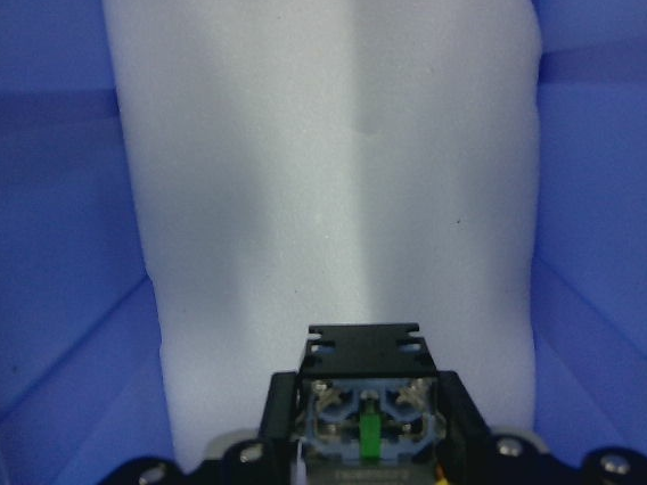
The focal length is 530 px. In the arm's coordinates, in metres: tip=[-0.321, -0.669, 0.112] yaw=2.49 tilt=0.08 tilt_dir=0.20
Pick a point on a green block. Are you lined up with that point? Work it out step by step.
Green block: at (367, 422)
Spot straight below the gripper: (363, 402)
Error right in the picture ~ 0.000 m
Error up in the picture ~ 0.008 m (measured parallel to the ground, though from here the point appears below the landing spot)
Picture right, in the arm's axes = (cos(yaw), sin(yaw)) = (cos(2.49), sin(2.49)) = (-0.795, 0.606)
Picture up, in the arm's axes = (-sin(yaw), cos(yaw)) = (-0.606, -0.795)
Move = error right * picture right + error up * picture up = 0.000 * (-0.795, 0.606) + 0.008 * (-0.606, -0.795) = (-0.005, -0.006) m
Target = tip + move = (-0.321, -0.669) + (-0.005, -0.006) = (-0.326, -0.675) m
Length of the move = sqrt((-0.005)**2 + (-0.006)**2) = 0.008 m
Lined up (within 0.02 m)? 0.008 < 0.02, so yes
